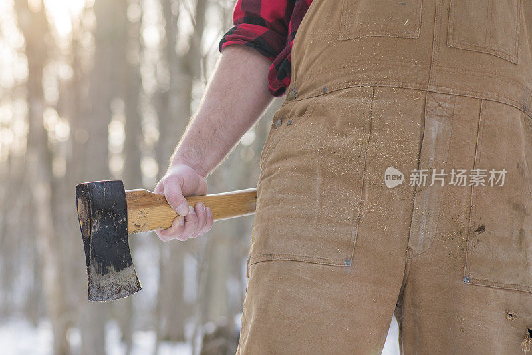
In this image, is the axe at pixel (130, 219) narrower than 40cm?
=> Yes.
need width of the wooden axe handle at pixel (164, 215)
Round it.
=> 5cm.
